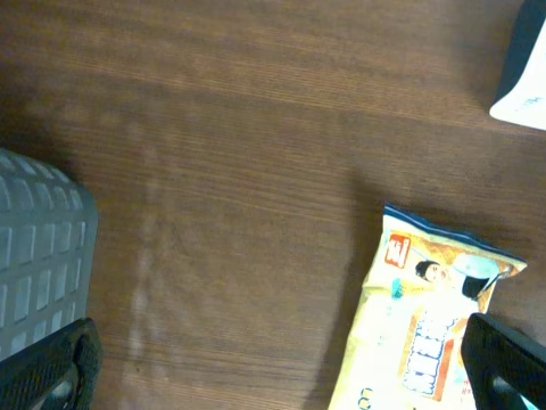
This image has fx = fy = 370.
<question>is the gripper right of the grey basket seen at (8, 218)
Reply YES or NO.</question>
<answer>YES</answer>
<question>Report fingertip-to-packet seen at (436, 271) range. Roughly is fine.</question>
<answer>Approx. 25 cm</answer>
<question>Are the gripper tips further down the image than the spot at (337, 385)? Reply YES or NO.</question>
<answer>NO</answer>
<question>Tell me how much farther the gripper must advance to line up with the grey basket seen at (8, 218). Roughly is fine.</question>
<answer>Approx. 11 cm</answer>
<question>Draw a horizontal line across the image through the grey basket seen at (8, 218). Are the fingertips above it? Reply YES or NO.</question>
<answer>NO</answer>
